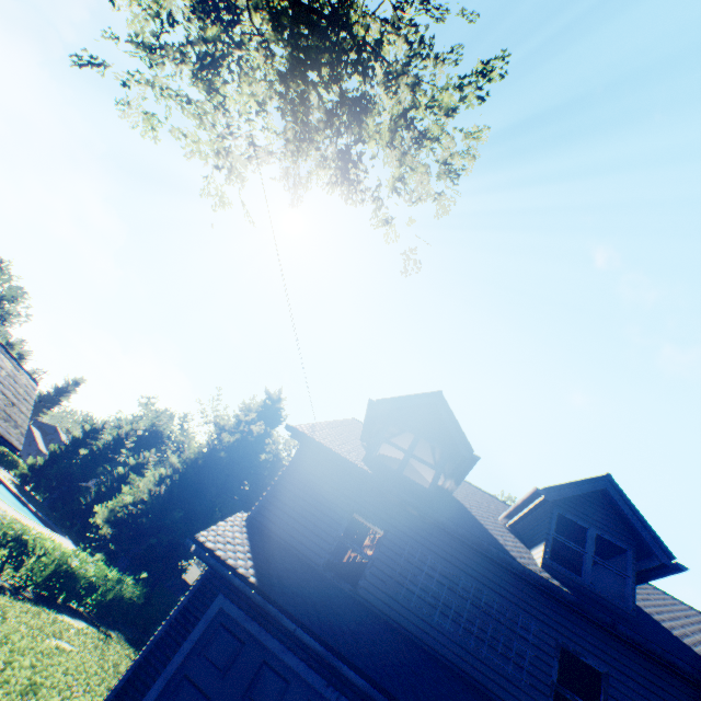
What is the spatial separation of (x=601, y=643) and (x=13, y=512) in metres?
37.6

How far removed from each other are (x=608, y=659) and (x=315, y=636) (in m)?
6.19

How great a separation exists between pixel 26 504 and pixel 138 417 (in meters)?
32.6

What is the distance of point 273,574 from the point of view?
7027 millimetres

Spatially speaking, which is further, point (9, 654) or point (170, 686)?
point (9, 654)

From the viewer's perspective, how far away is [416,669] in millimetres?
6449

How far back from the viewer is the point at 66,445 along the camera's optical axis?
4800 cm

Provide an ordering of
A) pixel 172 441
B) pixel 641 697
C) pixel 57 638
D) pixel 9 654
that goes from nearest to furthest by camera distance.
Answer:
1. pixel 641 697
2. pixel 9 654
3. pixel 57 638
4. pixel 172 441

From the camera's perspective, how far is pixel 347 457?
377 inches

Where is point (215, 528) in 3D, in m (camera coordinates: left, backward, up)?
(2.90, -7.52, -3.82)

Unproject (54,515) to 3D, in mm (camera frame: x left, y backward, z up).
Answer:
(36903, -43656, -20532)

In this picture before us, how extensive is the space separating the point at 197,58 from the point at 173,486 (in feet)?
126

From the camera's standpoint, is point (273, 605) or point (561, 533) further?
point (561, 533)

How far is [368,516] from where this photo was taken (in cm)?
874

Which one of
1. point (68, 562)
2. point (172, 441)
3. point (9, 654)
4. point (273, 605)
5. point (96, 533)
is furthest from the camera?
point (172, 441)

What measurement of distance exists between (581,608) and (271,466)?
5687cm

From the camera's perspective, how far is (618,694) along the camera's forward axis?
6.88m

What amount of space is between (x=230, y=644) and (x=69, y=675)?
489 centimetres

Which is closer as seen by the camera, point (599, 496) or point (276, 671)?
point (276, 671)

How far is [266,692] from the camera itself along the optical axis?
6508 mm

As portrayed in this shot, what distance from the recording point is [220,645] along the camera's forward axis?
6.90m

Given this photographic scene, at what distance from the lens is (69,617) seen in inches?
613

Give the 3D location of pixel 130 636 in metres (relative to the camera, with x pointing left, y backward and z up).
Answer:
(13.05, -20.83, -17.02)
